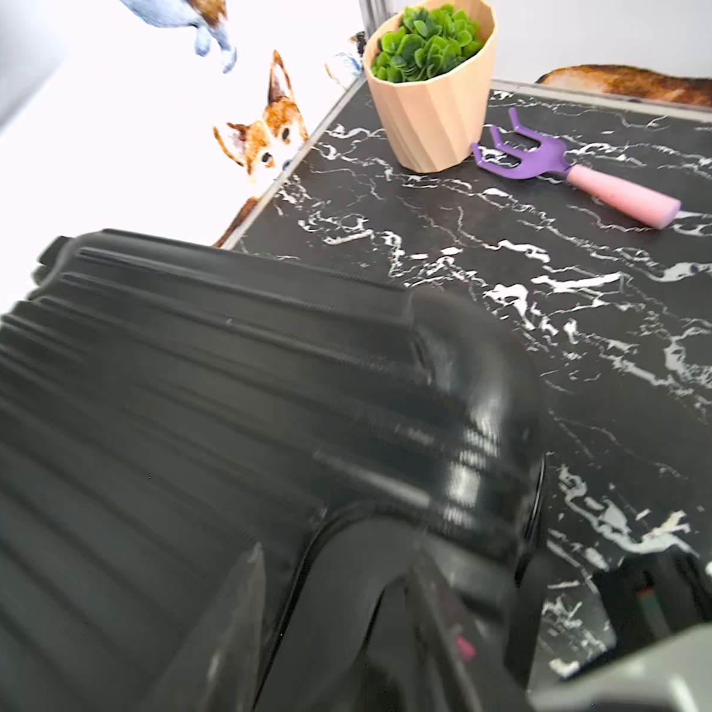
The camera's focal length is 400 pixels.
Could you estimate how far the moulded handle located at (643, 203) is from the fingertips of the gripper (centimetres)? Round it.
45

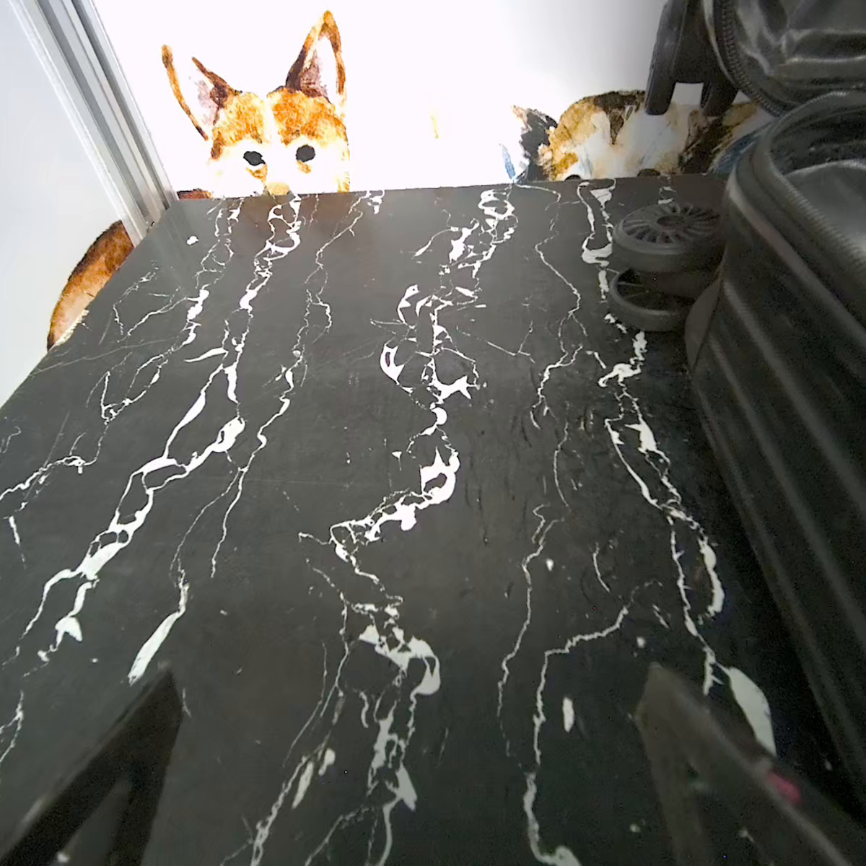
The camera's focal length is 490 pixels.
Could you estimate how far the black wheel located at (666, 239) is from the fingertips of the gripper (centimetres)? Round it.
22

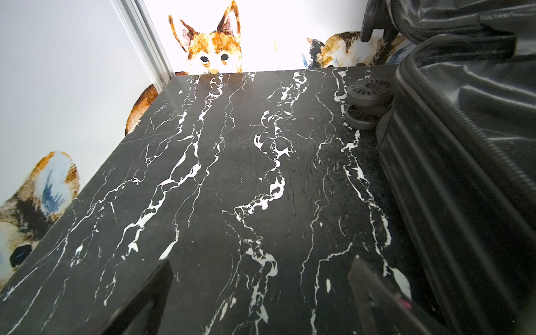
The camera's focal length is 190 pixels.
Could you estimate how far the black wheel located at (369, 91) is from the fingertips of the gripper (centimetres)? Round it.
22

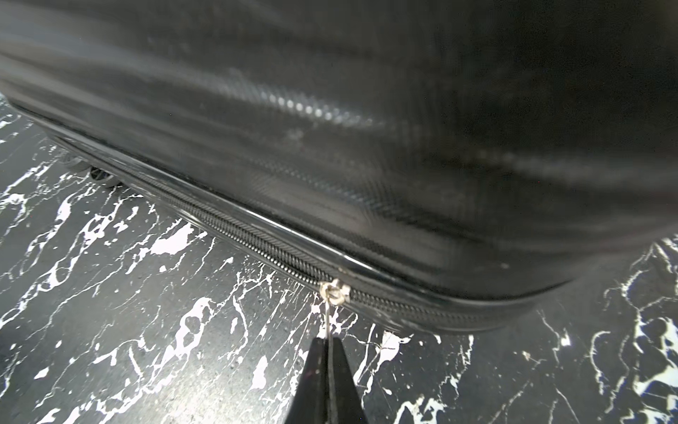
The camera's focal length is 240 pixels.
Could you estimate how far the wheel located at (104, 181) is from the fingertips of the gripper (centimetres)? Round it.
33

